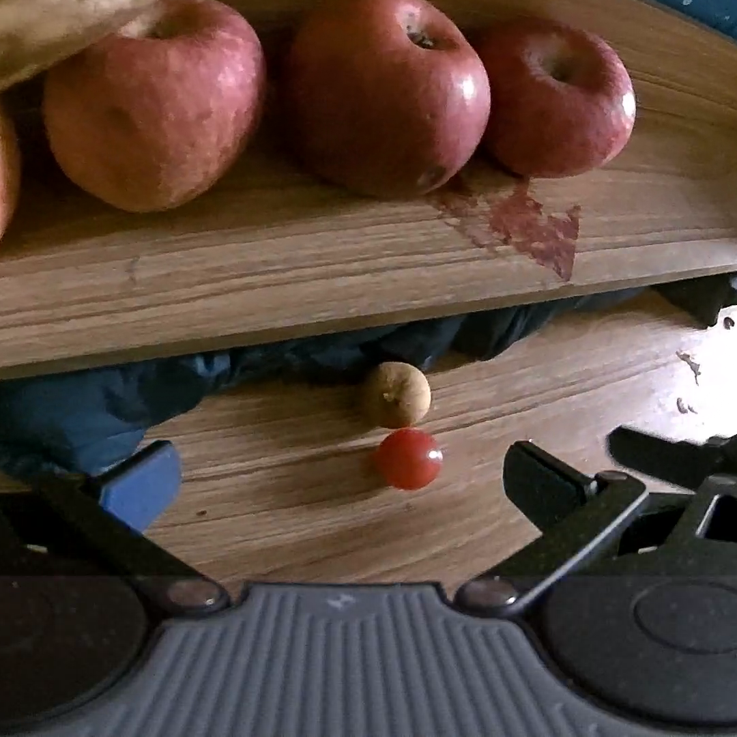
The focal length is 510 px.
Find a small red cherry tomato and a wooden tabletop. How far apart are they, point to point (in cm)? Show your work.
Small red cherry tomato: pixel (408, 459), depth ≈ 18.4 cm
Wooden tabletop: pixel (270, 506), depth ≈ 18.4 cm
Gap in the image plane ≈ 5.6 cm
Depth gap = 18.4 - 18.4 = 0.0 cm
Distance = sqrt(gap in the image plane^2 + depth gap^2) = sqrt(5.6^2 + 0.0^2) = 5.6 cm
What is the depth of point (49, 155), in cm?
14.6
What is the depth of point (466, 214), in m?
0.17
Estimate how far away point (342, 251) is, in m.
0.16
